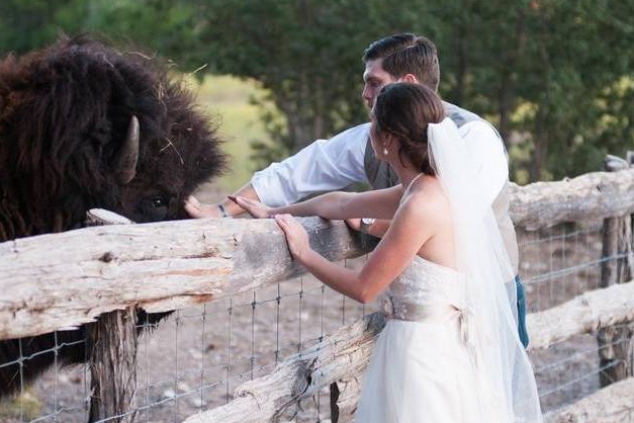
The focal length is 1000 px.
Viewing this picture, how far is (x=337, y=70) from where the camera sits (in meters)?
12.0

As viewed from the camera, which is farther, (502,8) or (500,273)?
(502,8)

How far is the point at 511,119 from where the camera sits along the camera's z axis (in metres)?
12.3

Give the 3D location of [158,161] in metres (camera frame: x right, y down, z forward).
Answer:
(-0.70, -0.22, 4.44)

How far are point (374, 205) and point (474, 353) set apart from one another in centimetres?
76

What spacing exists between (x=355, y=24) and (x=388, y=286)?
24.8 ft

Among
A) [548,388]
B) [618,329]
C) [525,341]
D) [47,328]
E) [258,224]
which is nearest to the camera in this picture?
[47,328]

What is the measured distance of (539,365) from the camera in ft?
26.5

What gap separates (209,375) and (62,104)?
4112 millimetres

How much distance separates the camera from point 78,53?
170 inches

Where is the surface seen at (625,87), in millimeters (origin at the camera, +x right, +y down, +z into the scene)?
(3678, -1477, 11959)

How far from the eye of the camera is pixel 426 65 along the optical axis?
4.35 m

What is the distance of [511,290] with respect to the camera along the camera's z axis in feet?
14.3

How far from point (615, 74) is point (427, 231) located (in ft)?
27.5

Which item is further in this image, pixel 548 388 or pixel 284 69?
pixel 284 69

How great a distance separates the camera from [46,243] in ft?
9.62

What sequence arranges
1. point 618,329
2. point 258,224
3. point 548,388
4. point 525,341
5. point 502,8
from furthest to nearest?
point 502,8 > point 548,388 > point 618,329 > point 525,341 > point 258,224

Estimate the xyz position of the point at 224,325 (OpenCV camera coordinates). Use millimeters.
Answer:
(-861, 1065, 9379)

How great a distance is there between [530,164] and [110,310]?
980cm

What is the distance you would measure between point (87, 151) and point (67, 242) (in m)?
1.23

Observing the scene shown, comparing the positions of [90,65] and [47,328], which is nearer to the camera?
[47,328]

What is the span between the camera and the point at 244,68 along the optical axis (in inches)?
470

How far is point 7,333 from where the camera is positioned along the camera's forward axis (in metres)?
2.82
